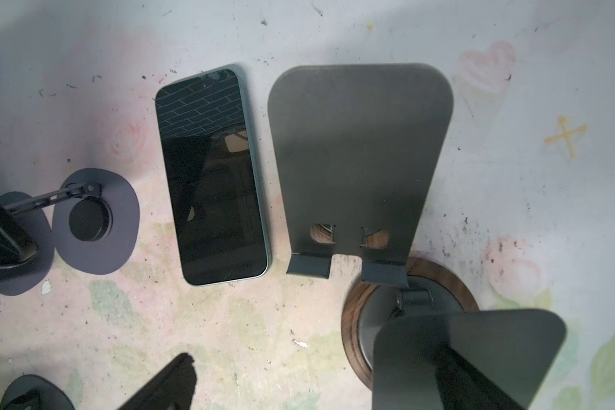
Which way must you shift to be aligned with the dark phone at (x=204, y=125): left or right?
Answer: left
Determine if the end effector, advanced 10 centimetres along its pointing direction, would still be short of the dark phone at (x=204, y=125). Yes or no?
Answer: Yes
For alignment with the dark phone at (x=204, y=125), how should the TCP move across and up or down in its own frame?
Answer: 7.9 centimetres left / 6.4 centimetres up
